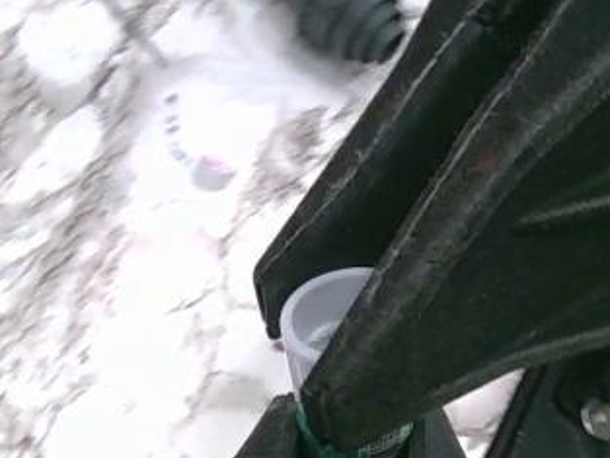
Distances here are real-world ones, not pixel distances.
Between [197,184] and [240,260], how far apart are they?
0.164 ft

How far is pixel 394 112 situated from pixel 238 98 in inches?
15.41

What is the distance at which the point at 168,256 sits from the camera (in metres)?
0.418

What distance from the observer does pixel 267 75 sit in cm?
50.5

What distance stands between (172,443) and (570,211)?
0.312 meters

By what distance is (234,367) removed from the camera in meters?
0.405

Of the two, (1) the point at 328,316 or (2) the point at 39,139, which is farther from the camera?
(2) the point at 39,139

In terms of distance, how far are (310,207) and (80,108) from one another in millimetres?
355

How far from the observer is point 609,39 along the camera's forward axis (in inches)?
3.29

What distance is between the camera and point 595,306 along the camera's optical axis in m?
0.111

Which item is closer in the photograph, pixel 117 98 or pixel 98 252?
pixel 98 252

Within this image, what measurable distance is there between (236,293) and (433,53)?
333mm

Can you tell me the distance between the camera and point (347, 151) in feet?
0.355

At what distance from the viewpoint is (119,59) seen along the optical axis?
462 millimetres

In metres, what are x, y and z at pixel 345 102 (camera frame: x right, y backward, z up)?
(0.029, -0.523, 0.083)

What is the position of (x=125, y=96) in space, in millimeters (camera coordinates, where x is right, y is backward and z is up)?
(-99, -453, 73)

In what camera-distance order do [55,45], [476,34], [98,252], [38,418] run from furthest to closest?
[55,45], [98,252], [38,418], [476,34]

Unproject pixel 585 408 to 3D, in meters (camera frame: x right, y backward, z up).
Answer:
(0.185, -0.479, -0.118)

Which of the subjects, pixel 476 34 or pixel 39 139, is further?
pixel 39 139

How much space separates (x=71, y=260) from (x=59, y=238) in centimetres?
1.2

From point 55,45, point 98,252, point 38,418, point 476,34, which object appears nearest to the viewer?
point 476,34

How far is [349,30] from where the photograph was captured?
19.25 inches

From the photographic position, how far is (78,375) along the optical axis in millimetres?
371
